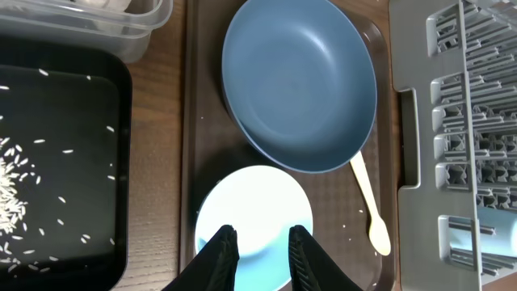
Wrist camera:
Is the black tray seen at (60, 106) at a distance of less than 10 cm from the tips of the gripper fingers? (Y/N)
N
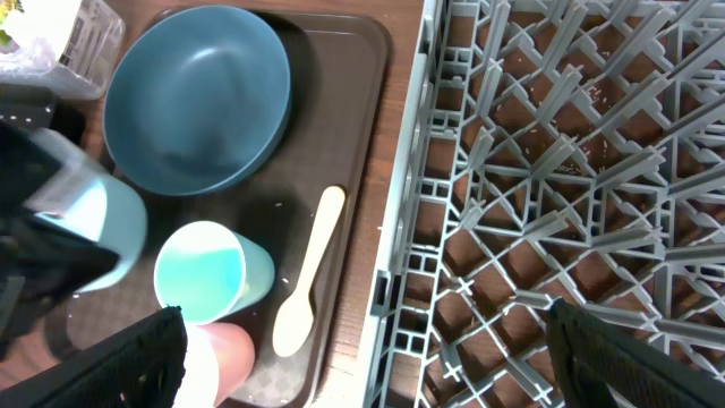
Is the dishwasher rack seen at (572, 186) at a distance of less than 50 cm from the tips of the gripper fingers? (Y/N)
Y
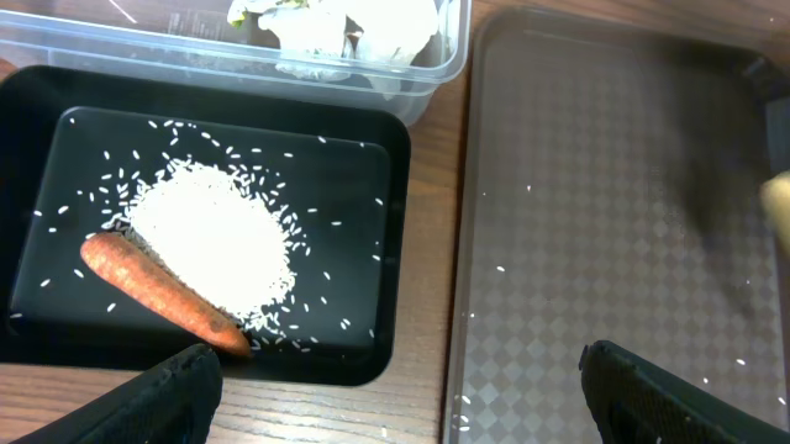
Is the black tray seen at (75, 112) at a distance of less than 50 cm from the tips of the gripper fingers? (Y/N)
Y
